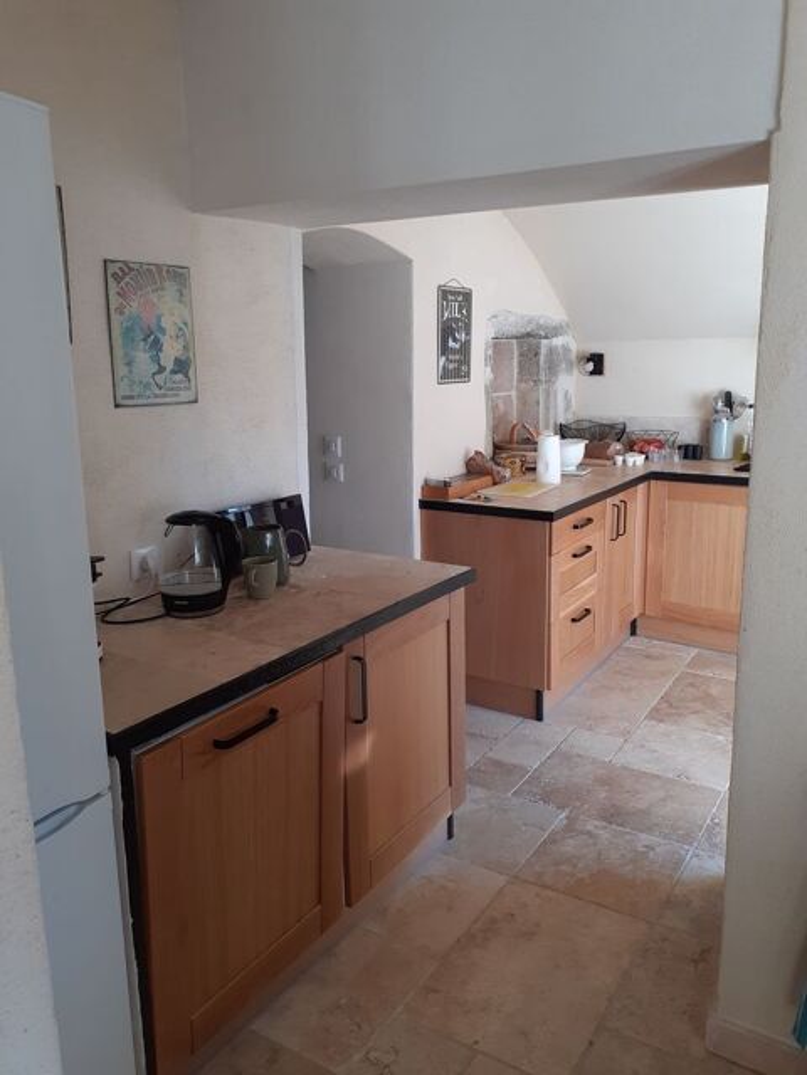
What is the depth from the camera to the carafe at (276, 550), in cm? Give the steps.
Edges: (241, 552), (308, 552)
Actual size parallel to the image plane ≈ 18.7 cm
Apparent size = 308 - 241 = 67 px
Focal length ≈ 840 px
Distance = focal length * actual size / apparent size = 840 * 18.7 / 67 = 234.4 cm
